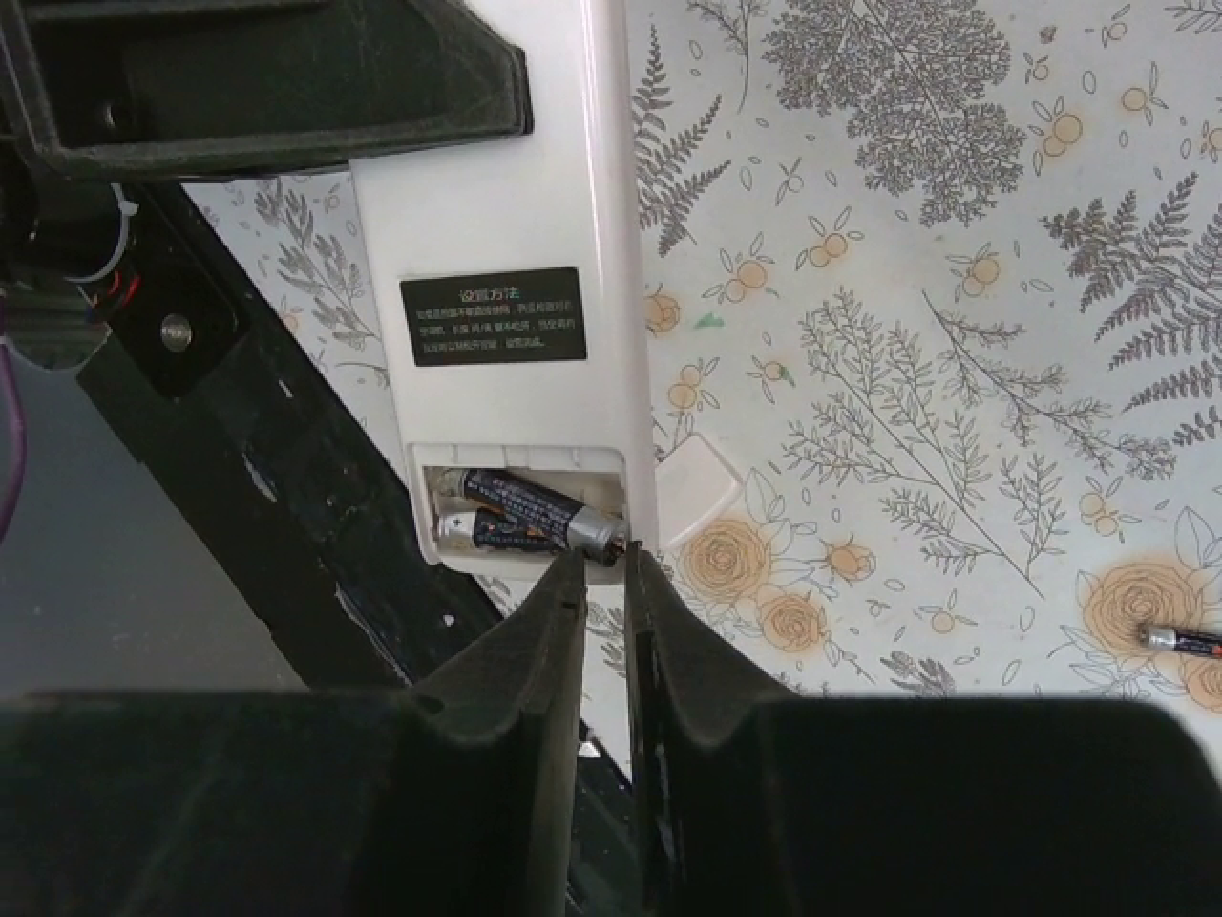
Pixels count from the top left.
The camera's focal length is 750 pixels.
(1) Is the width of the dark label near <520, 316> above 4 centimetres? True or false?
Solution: false
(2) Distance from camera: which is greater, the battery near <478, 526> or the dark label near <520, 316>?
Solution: The battery is the farther one.
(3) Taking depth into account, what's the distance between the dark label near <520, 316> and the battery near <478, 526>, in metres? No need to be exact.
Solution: It's about 0.05 metres.
